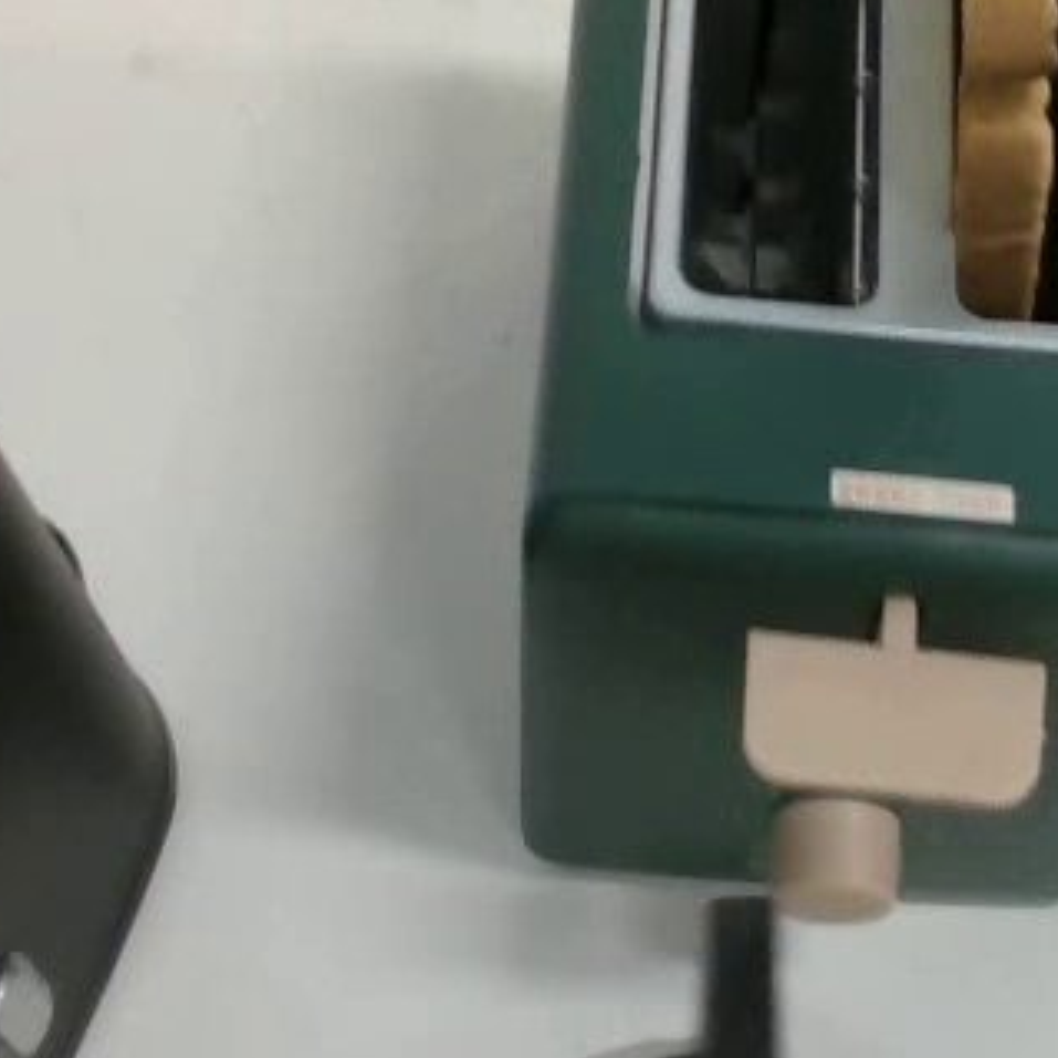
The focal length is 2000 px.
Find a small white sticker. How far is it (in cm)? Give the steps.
Location: (860, 489)
Edges: (830, 487), (1011, 505)
Span in pixels = sqrt((1011 - 830)**2 + (505 - 487)**2) = 182 px
True span ~ 3.0 cm
Distance from the camera = focal length * true span / span in pixels = 2000 * 3.0 / 182 = 33.0 cm
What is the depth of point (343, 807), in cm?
46.3
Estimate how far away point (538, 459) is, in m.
0.330
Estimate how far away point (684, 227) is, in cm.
35.0
